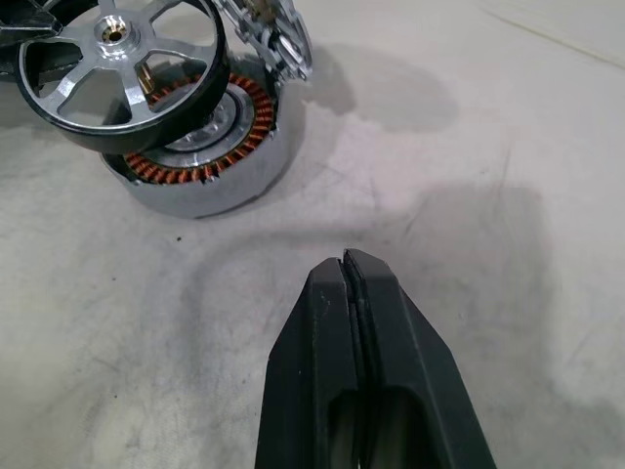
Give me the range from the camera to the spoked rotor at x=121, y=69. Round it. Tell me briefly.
From the viewpoint of this photo, the spoked rotor at x=121, y=69 is 16 cm away.

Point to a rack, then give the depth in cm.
I can't find the rack in this picture.

